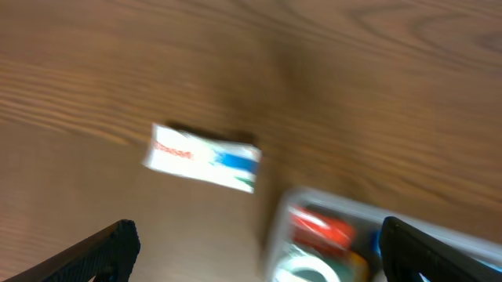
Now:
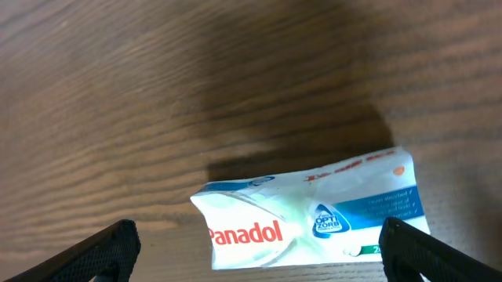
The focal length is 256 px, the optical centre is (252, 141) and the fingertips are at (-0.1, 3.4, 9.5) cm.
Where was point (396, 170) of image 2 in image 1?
[254, 153]
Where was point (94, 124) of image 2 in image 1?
[112, 68]
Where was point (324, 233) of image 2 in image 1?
[215, 163]
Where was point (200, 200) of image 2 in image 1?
[162, 129]
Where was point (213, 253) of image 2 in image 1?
[152, 155]
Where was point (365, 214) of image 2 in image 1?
[236, 163]
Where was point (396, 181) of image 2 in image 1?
[252, 157]
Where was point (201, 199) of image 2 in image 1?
[164, 129]
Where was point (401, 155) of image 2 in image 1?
[257, 149]
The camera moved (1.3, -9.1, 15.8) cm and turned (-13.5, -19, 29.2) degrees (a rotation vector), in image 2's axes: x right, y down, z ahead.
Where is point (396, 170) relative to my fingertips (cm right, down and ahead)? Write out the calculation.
Match in image 1: (254, 153)
Lens distortion: small
Without the rotation = (254, 153) rotated by (13.5, 19, -29.2) degrees = (330, 68)
Shift in y = 68 - 170 = -102 px
Pixels from centre = 68 - 141 = -73 px
Depth = (focal length × move down - pixels from centre × move ahead) / shift = (256 × (-9.1) - (-73) × 15.8) / (-102) = (-2329.6 - (-1153.4)) / (-102) = -1176.2 / (-102) = 11.5 cm
Right of the camera = (x - centre x) × depth / focal length = (396 - 252) × 11.5 / 256 = 6.5 cm
Down from the camera = (y - centre y) × depth / focal length = (170 - 141) × 11.5 / 256 = 1.3 cm
From the fingertips = (right, down, depth) - fingertips = (6.5, 1.3, 11.5) - (-0.1, 3.4, 9.5) = (6.6, -2.1, 2.0) cm
Would the fingertips close on that exact spot? no
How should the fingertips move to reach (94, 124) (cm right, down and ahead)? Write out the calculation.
Match in image 1: (112, 68)
Lens distortion: small
Without the rotation = (112, 68) rotated by (13.5, 19, -29.2) degrees = (170, 69)
Shift in x = 170 - 94 = 76 px
Pixels from centre = 170 - 252 = -82 px
Depth = (focal length × move right - pixels from centre × move ahead) / shift = (256 × 1.3 - (-82) × 15.8) / 76 = (332.8 - (-1295.6)) / 76 = 1628.4 / 76 = 21.4 cm
Right of the camera = (x - centre x) × depth / focal length = (94 - 252) × 21.4 / 256 = -13.2 cm
Down from the camera = (y - centre y) × depth / focal length = (124 - 141) × 21.4 / 256 = -1.4 cm
From the fingertips = (right, down, depth) - fingertips = (-13.2, -1.4, 21.4) - (-0.1, 3.4, 9.5) = (-13.1, -4.8, 11.9) cm
Would the fingertips close on that exact spot? no
